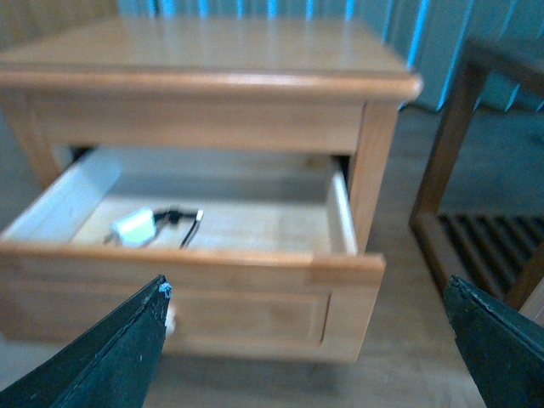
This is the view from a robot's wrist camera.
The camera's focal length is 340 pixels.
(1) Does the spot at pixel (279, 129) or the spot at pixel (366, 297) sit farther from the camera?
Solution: The spot at pixel (279, 129) is more distant.
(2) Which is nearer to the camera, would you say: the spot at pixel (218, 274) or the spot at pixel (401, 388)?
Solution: Looks like the spot at pixel (218, 274).
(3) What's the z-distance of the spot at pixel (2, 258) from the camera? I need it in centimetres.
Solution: The spot at pixel (2, 258) sits about 27.8 cm away.
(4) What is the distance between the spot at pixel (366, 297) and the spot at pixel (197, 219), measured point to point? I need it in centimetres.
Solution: About 26.4 cm, straight-line.
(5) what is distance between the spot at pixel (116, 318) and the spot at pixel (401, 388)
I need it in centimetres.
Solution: I get 63.1 cm.
